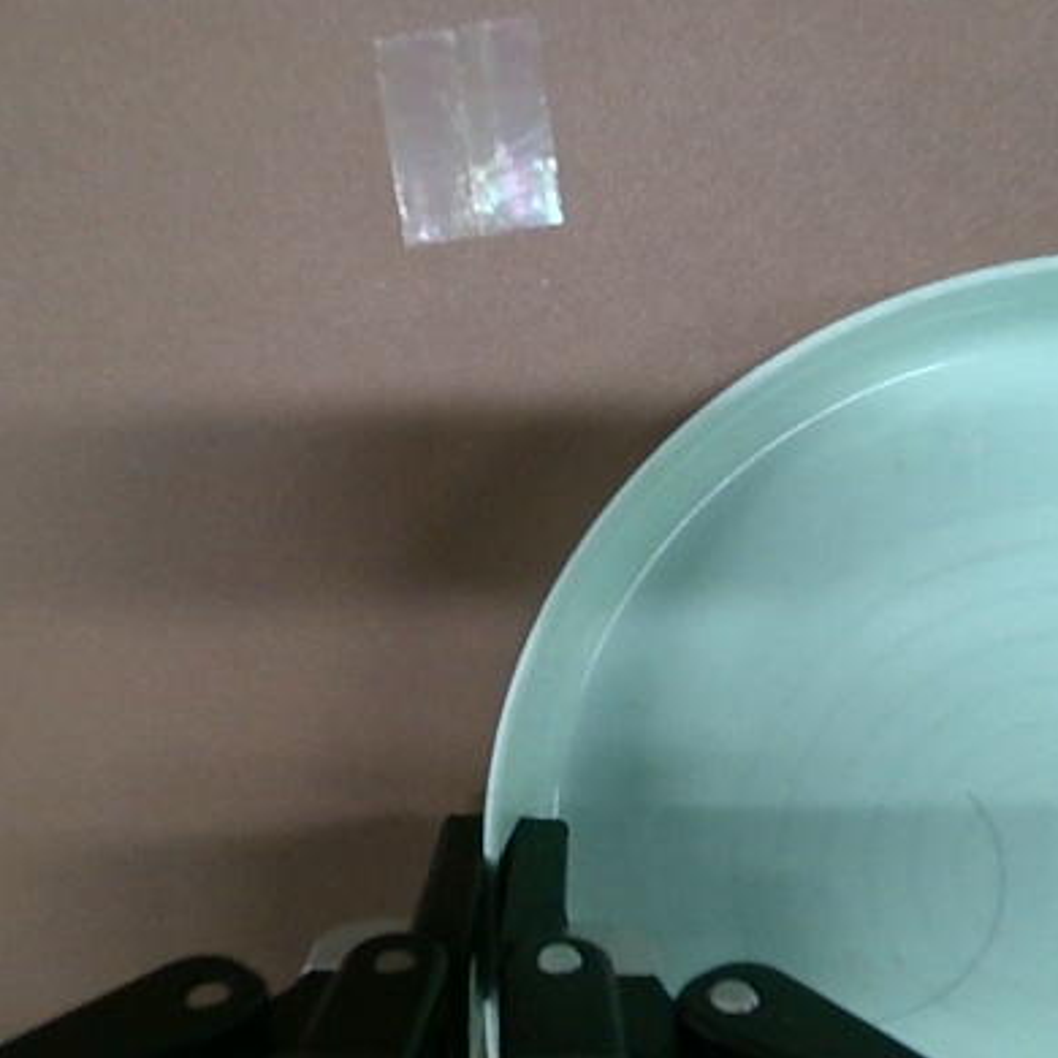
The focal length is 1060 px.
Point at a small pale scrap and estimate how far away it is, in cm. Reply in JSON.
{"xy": [465, 93], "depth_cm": 15.0}
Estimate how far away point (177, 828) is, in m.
0.165
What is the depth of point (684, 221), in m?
0.153
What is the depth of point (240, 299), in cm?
15.4
